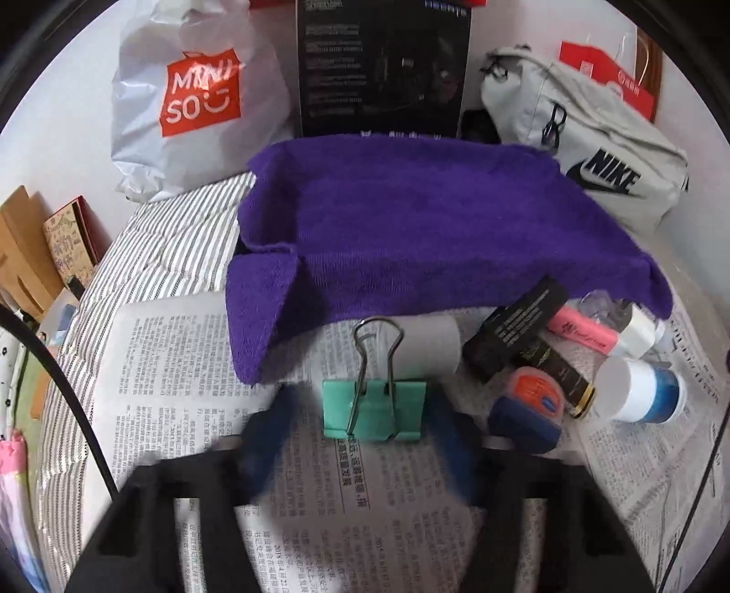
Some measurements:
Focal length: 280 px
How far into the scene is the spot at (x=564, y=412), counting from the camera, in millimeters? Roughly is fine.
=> 113 mm
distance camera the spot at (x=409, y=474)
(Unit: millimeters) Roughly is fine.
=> 101 mm
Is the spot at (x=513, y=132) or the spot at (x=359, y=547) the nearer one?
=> the spot at (x=359, y=547)
